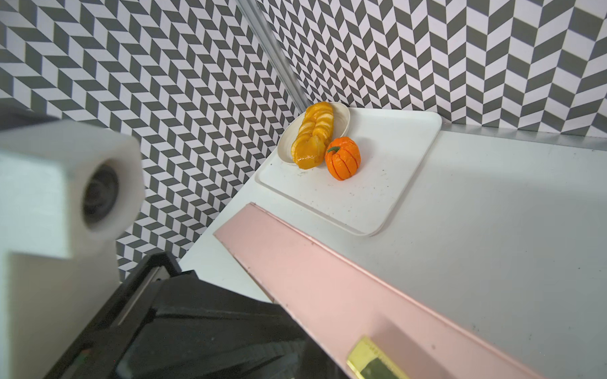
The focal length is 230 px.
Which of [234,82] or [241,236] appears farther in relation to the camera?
[234,82]

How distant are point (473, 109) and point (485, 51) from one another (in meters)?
0.09

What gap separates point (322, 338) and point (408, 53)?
422mm

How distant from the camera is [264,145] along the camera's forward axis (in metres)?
0.68

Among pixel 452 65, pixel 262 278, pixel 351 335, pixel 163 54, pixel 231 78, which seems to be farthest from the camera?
pixel 231 78

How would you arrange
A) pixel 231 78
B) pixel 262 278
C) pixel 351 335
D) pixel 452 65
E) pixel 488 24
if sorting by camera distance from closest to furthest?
1. pixel 351 335
2. pixel 262 278
3. pixel 488 24
4. pixel 452 65
5. pixel 231 78

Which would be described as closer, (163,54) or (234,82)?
(163,54)

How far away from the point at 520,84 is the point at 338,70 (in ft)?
1.03

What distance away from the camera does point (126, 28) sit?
16.88 inches

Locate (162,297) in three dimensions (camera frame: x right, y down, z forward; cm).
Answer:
(-6.3, 4.5, 10.0)

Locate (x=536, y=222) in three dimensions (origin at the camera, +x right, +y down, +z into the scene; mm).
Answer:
(272, 36, 254)

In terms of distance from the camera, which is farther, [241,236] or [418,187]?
[418,187]

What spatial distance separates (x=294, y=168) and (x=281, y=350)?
0.45 meters

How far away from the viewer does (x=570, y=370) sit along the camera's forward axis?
0.18m

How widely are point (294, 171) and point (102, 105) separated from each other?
38.9 centimetres

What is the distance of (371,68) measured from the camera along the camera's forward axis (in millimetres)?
439

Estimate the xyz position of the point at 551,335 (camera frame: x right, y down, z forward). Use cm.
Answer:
(23.2, 12.8, 20.0)

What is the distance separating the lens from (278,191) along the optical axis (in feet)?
1.67

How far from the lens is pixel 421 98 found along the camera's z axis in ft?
1.33

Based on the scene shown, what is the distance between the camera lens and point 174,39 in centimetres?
47.6

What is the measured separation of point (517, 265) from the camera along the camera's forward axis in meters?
0.24

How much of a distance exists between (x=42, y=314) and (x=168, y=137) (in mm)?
530

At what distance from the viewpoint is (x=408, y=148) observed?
39.6 cm
